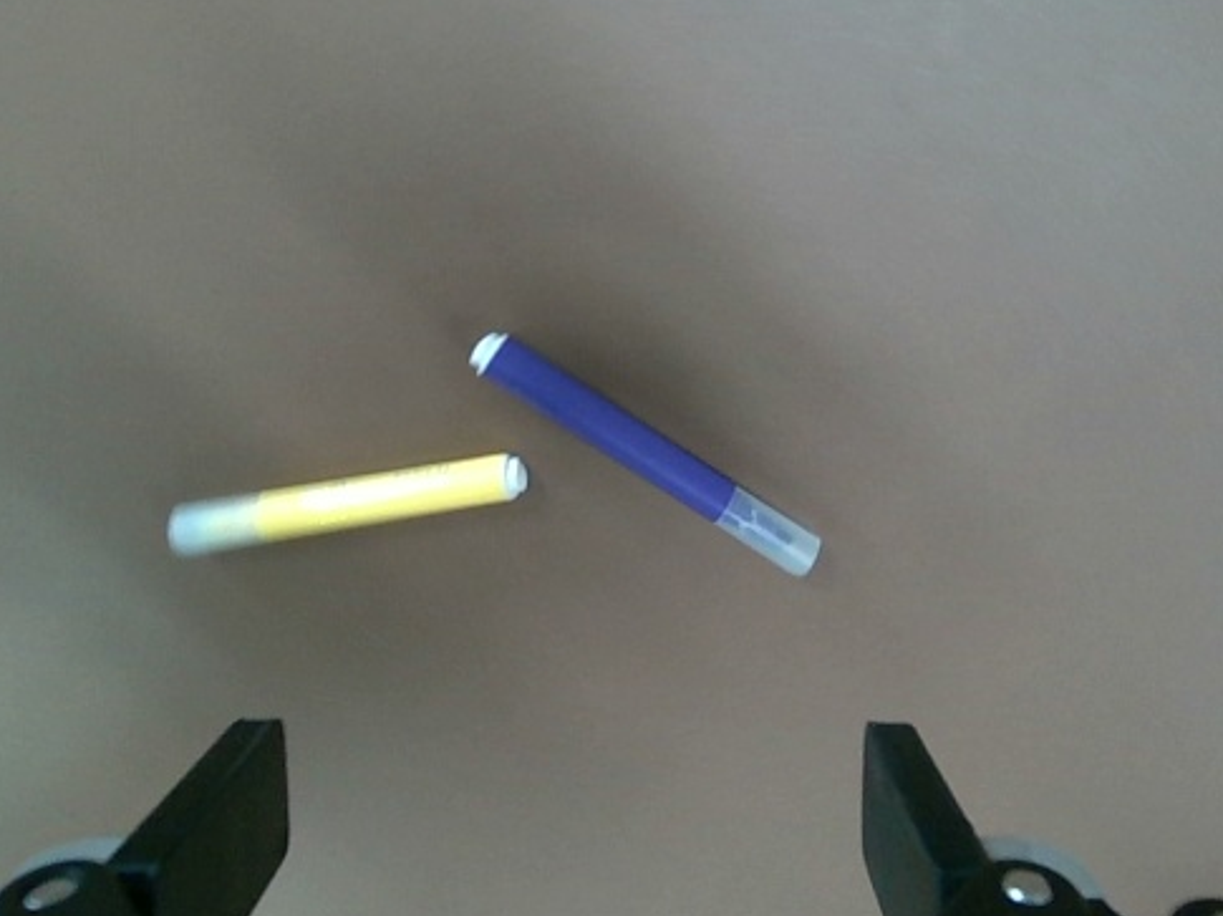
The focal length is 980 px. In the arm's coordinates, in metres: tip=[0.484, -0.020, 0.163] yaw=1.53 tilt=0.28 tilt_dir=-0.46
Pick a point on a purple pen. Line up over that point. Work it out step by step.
Purple pen: at (505, 362)
Going straight down, the gripper lands at: (663, 390)
Error right in the picture: about -0.051 m
Error up in the picture: about 0.012 m
Picture right, in the arm's axes = (cos(yaw), sin(yaw)) = (cos(1.53), sin(1.53)) = (0.041, 0.999)
Picture up, in the arm's axes = (-sin(yaw), cos(yaw)) = (-0.999, 0.041)
Move = error right * picture right + error up * picture up = -0.051 * (0.041, 0.999) + 0.012 * (-0.999, 0.041) = (-0.014, -0.050) m
Goal = tip + move = (0.484, -0.020) + (-0.014, -0.050) = (0.470, -0.070) m
Distance to move = sqrt((-0.014)^2 + (-0.050)^2) = 0.052 m
Lined up already (within 0.02 m)? 0.052 >= 0.02, so no
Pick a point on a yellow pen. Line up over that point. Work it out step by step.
Yellow pen: at (213, 526)
Going straight down, the gripper lands at: (663, 390)
Error right in the picture: about -0.161 m
Error up in the picture: about -0.050 m
Picture right, in the arm's axes = (cos(yaw), sin(yaw)) = (cos(1.53), sin(1.53)) = (0.041, 0.999)
Picture up, in the arm's axes = (-sin(yaw), cos(yaw)) = (-0.999, 0.041)
Move = error right * picture right + error up * picture up = -0.161 * (0.041, 0.999) + (-0.050) * (-0.999, 0.041) = (0.043, -0.163) m
Goal = tip + move = (0.484, -0.020) + (0.043, -0.163) = (0.527, -0.183) m
Distance to move = sqrt(0.043^2 + (-0.163)^2) = 0.169 m
Lined up already (within 0.02 m)? 0.169 >= 0.02, so no
